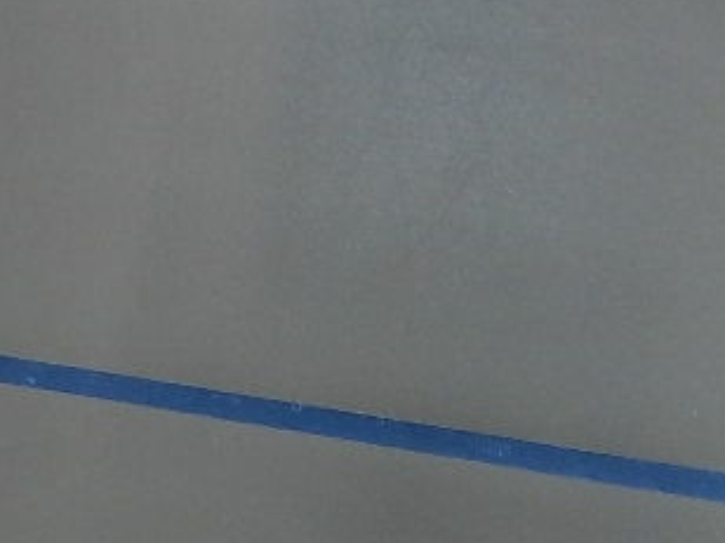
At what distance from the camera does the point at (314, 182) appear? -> 406mm
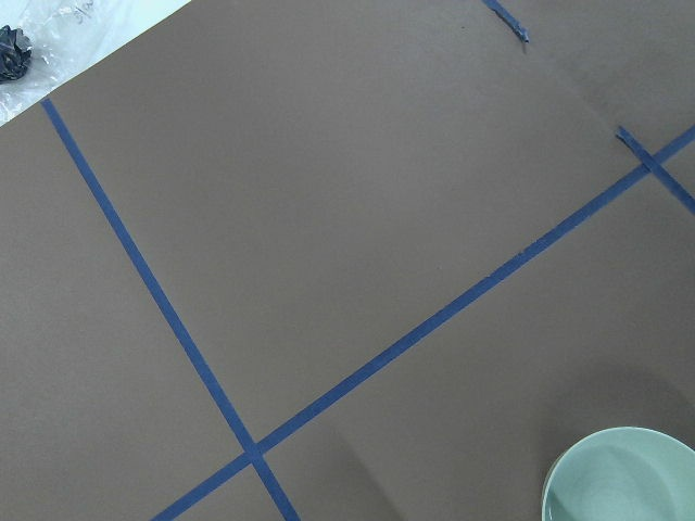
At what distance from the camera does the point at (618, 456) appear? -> 363mm
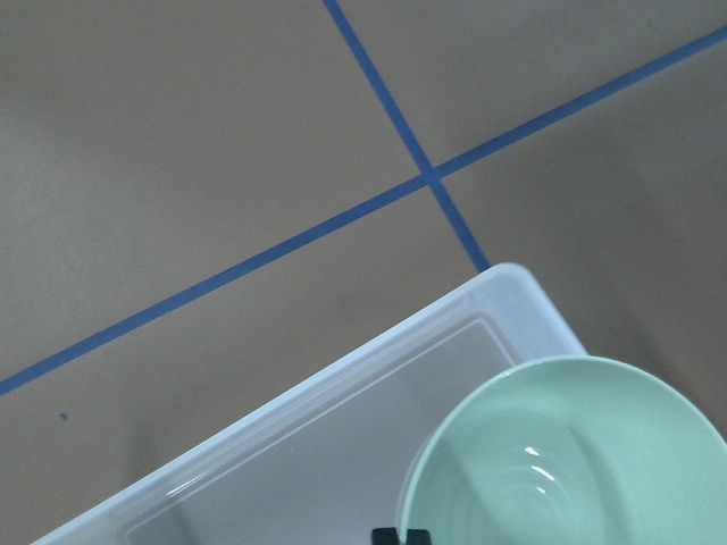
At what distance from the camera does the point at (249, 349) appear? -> 376mm
